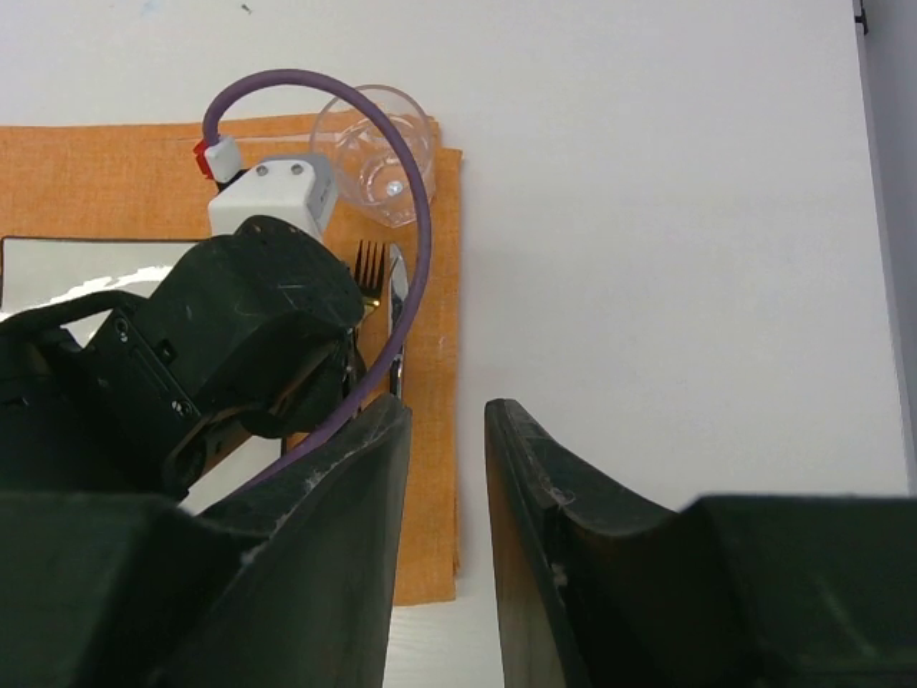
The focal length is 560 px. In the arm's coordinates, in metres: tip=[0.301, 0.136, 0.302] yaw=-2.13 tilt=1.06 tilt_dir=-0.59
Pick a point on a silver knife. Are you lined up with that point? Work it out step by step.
Silver knife: at (396, 258)
Spot straight below the gripper: (432, 436)
Error right in the picture ≈ -0.031 m
Error up in the picture ≈ 0.140 m
Picture right, in the arm's axes = (cos(yaw), sin(yaw)) = (cos(-2.13), sin(-2.13)) = (-0.531, -0.848)
Picture up, in the arm's axes = (-sin(yaw), cos(yaw)) = (0.848, -0.531)
Move = error right × picture right + error up × picture up = -0.031 × (-0.531, -0.848) + 0.140 × (0.848, -0.531) = (0.135, -0.048) m
New position = tip + move = (0.301, 0.136) + (0.135, -0.048) = (0.436, 0.088) m
Length of the move = √(0.135² + (-0.048)²) = 0.143 m
Lined up (within 0.02 m)? 0.143 ≥ 0.02, so no
